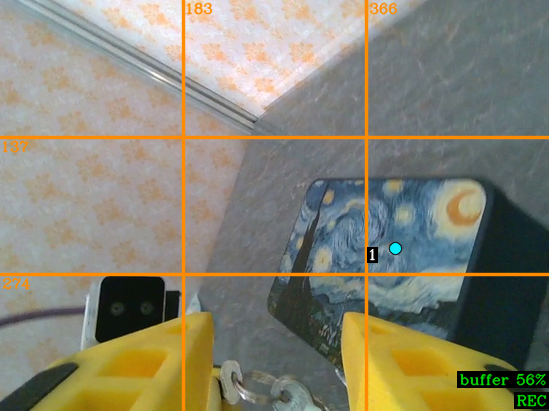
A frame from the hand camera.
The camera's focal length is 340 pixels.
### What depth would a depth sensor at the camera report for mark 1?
Its depth is about 20.0 centimeters.

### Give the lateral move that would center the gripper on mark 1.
It comes to 7.0 centimeters right.

